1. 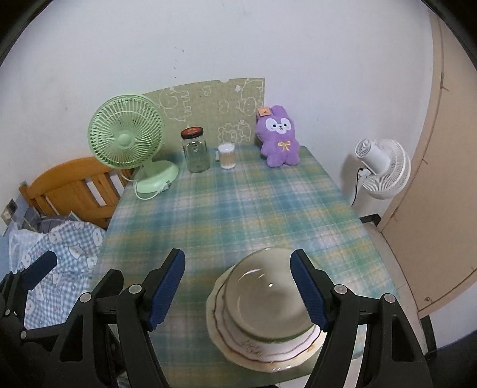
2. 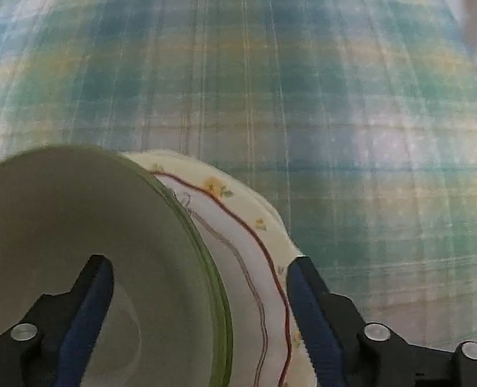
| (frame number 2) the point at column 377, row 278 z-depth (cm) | 21.2 |
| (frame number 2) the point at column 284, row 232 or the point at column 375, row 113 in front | point at column 284, row 232 |
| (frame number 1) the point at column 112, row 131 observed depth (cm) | 34.5 |
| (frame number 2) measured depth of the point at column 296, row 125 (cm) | 24.6 |
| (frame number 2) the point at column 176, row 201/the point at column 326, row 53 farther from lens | point at column 326, row 53 |
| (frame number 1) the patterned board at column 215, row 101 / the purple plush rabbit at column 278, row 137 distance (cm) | 25.4 |
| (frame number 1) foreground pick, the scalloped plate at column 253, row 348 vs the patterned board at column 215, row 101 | scalloped plate |
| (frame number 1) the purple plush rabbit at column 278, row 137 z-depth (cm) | 55.8 |
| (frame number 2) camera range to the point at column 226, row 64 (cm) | 26.5 |
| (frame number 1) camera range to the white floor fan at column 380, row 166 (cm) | 58.8 |
